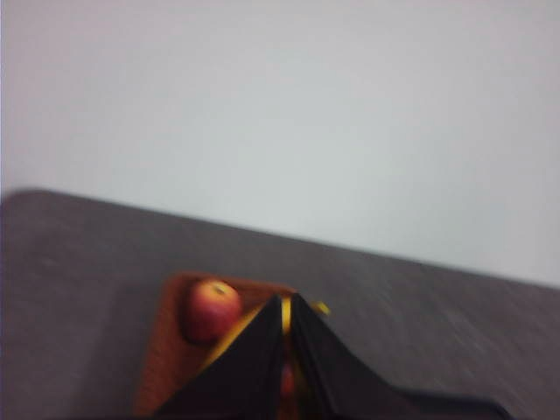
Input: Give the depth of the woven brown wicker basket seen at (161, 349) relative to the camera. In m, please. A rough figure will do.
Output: 0.42
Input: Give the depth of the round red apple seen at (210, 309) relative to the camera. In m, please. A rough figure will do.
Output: 0.47
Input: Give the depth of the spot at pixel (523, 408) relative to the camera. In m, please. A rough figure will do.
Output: 0.59
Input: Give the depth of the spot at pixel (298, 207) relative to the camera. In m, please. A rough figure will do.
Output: 0.83
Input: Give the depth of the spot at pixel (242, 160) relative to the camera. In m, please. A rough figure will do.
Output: 0.76
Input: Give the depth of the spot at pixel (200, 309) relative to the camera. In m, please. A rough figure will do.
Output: 0.47
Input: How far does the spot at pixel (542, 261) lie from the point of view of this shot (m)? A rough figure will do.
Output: 1.00
